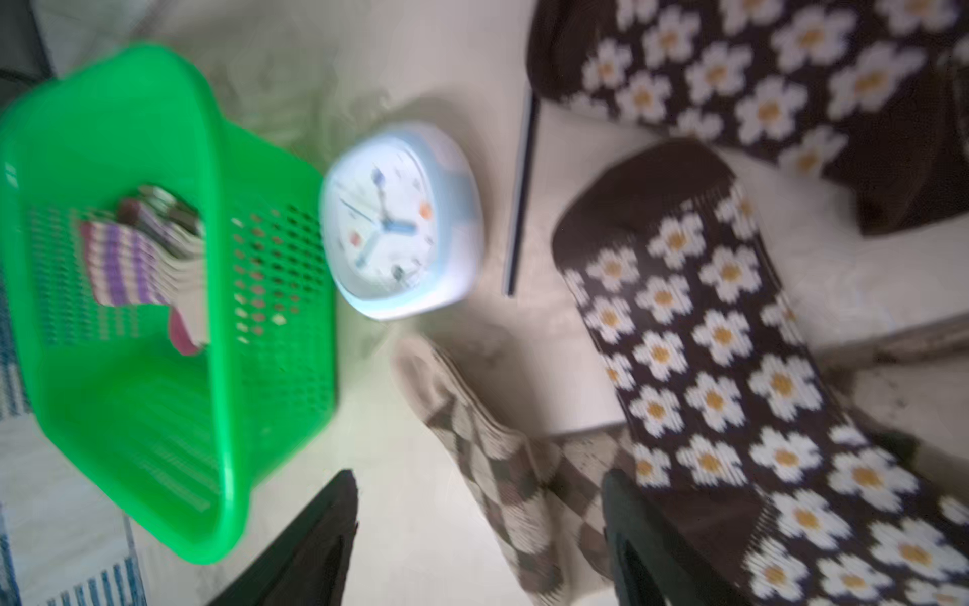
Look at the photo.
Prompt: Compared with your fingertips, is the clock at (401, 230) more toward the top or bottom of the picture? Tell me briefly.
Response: The clock at (401, 230) is nearer the top of the picture than the fingertips.

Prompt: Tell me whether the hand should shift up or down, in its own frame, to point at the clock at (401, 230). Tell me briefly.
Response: It's up.

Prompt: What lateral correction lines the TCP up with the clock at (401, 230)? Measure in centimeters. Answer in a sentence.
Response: Measured left/right from the fingertips, the clock at (401, 230) sits 4.4 centimeters left.

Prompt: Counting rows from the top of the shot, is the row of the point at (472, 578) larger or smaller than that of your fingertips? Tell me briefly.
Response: The row number is larger for the point at (472, 578).

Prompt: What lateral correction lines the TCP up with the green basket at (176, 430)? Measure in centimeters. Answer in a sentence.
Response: Measured left/right from the fingertips, the green basket at (176, 430) sits 26.5 centimeters left.

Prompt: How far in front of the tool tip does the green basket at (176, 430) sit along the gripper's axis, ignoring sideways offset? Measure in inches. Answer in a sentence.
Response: Projected onto the approach axis, the distance from the fingertips to the green basket at (176, 430) comes to 6.0 inches.

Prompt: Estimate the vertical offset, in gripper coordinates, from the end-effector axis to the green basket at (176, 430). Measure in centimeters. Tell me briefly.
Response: It's 13.9 centimeters down in the gripper's frame.

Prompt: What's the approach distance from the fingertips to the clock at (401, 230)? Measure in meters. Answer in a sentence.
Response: The fingertips would draw even with the clock at (401, 230) after a forward move of 0.122 meters.

